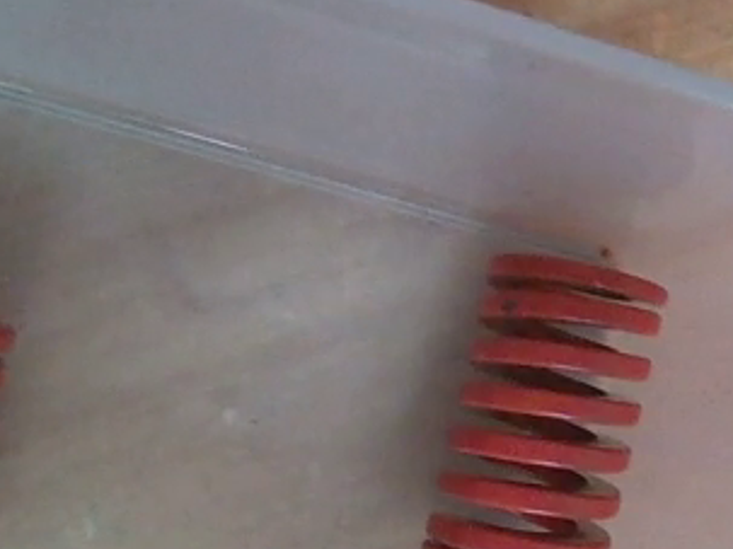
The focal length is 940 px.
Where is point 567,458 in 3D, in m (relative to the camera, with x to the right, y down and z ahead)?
(0.030, 0.028, 0.139)

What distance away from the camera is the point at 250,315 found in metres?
0.165

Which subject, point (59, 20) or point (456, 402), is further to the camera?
point (456, 402)

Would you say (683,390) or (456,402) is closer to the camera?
(683,390)

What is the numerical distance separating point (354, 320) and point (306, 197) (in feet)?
0.077

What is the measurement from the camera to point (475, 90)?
0.117 m

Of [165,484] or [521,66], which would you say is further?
[165,484]

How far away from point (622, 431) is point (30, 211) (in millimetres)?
107

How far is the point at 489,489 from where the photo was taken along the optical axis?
0.140 meters

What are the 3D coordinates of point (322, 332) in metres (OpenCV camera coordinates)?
(-0.007, 0.010, 0.167)

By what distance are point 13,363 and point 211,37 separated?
71mm

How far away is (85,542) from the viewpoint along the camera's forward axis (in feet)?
0.524

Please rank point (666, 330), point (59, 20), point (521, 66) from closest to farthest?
point (521, 66) < point (59, 20) < point (666, 330)

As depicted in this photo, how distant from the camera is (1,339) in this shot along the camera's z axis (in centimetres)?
14.0

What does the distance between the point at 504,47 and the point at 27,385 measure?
101mm

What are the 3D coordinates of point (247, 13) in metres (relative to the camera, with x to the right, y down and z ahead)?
(-0.014, -0.030, 0.112)

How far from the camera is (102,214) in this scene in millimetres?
163

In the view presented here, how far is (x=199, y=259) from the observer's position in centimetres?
16.4

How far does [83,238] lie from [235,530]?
0.057m

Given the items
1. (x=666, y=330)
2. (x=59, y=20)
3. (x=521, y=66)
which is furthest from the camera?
(x=666, y=330)

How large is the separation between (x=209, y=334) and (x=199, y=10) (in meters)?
0.065

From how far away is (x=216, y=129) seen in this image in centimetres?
16.3

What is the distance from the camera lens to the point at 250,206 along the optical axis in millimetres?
166
